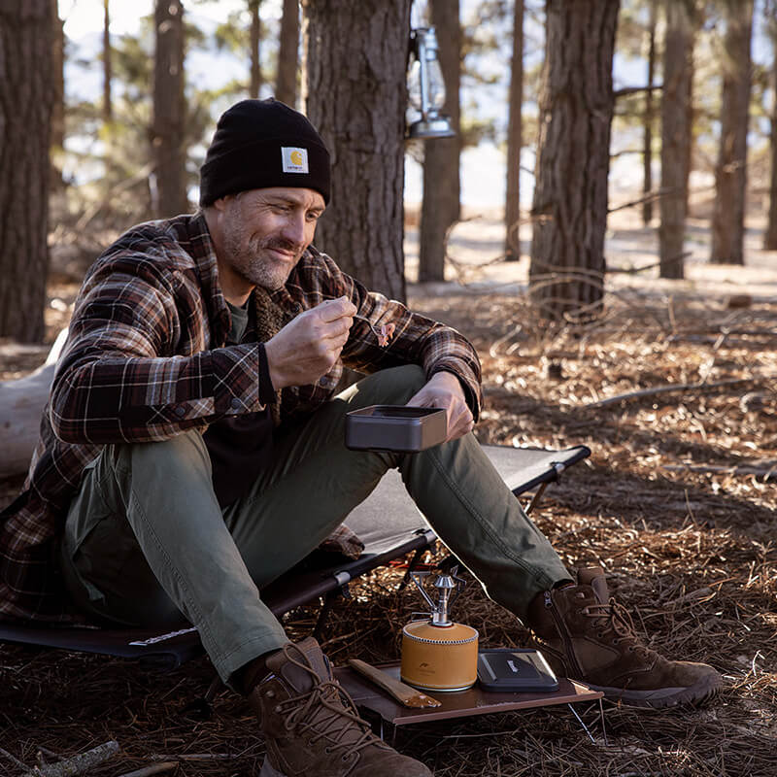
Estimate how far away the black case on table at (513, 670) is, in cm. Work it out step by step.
Edge pixels: (477, 674), (556, 676)
True span ≈ 16.1 cm
Span in the image = √((556 - 477)² + (676 - 674)²) = 79 px
Focal length ≈ 970 px
Depth = focal length · true span / span in the image = 970 · 16.1 / 79 = 197.7 cm
